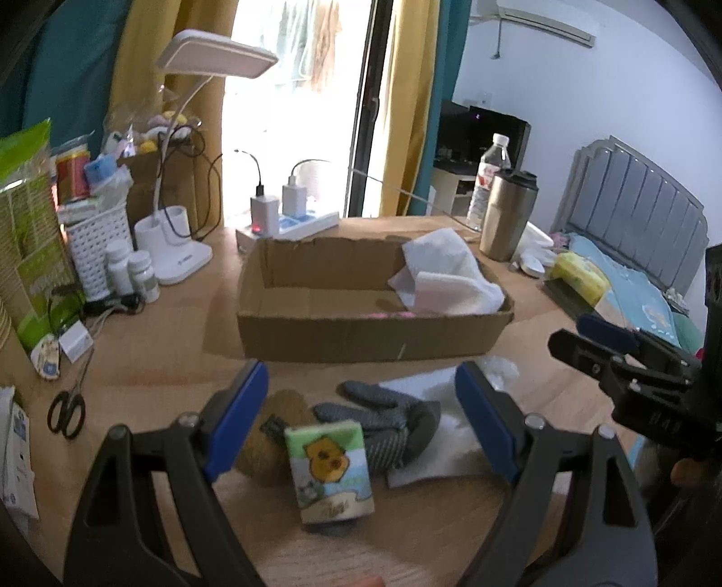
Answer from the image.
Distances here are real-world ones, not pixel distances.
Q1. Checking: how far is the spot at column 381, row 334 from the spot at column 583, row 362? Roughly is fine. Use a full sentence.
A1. The distance separating the spot at column 381, row 334 and the spot at column 583, row 362 is roughly 6 inches.

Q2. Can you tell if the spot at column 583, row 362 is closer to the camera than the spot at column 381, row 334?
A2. yes

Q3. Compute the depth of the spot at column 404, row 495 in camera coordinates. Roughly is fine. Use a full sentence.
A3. The spot at column 404, row 495 lies at roughly 6 inches from the camera.

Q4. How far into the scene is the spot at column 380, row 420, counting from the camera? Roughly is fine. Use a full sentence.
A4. From the look of it, the spot at column 380, row 420 is 8 inches from the camera.

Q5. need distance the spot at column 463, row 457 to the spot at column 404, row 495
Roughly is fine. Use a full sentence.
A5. The spot at column 463, row 457 and the spot at column 404, row 495 are 2 inches apart.

